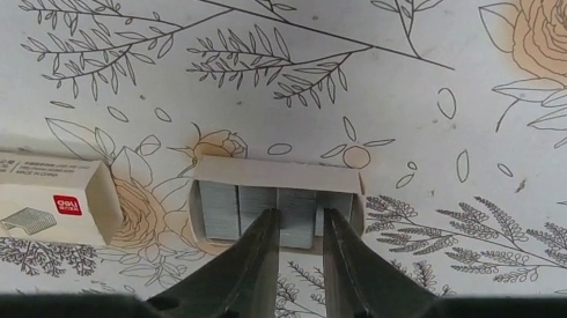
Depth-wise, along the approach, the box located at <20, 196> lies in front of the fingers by 0.6 cm.
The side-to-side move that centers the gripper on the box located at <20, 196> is 9.4 cm left.
